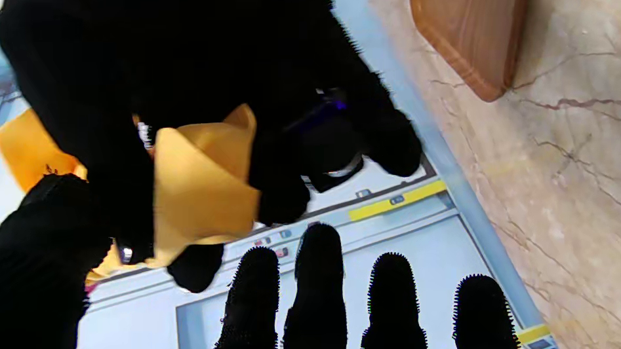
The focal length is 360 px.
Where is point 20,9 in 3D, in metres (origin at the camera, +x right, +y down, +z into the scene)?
(-0.071, -0.040, 0.090)

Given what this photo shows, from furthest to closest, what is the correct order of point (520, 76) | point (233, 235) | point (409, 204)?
point (409, 204) → point (520, 76) → point (233, 235)

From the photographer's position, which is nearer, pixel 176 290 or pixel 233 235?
pixel 233 235

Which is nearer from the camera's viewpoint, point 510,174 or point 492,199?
point 510,174

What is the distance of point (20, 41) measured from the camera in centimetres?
9.0

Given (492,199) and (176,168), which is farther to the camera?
(492,199)

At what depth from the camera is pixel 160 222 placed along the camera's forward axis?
0.095 metres

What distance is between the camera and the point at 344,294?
0.433 meters

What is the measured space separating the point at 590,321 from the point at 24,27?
16.15 inches

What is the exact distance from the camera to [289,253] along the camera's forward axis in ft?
1.538

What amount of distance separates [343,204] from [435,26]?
24.7 centimetres

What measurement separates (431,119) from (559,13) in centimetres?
31.2

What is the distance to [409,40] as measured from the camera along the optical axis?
22.38 inches

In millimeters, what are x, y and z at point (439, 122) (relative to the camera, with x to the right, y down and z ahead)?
(190, -75, 534)

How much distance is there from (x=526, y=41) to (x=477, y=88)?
0.074 metres

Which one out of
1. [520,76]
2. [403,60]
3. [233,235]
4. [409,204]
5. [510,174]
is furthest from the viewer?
[403,60]

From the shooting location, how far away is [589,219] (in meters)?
0.269

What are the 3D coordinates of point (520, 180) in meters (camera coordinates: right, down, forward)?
(0.209, 0.007, 0.356)

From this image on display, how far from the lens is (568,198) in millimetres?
290

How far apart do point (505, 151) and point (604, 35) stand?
0.538 ft

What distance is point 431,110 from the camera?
55.1 centimetres

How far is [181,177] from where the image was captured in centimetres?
9.7

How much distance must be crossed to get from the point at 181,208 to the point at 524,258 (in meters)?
0.408
